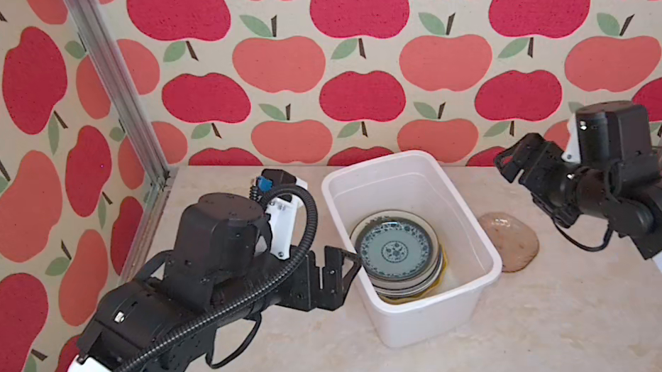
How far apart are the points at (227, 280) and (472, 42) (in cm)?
75.7
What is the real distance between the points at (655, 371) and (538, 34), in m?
0.665
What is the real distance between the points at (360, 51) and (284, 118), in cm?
23.7
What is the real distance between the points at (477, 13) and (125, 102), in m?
0.740
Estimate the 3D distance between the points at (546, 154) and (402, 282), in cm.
42.8
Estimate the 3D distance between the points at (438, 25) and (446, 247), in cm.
43.5
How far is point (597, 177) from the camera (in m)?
0.567
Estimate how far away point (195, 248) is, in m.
0.435
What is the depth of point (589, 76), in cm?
108.8
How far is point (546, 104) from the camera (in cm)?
114.0
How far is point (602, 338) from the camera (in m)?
0.969
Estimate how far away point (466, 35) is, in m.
1.019
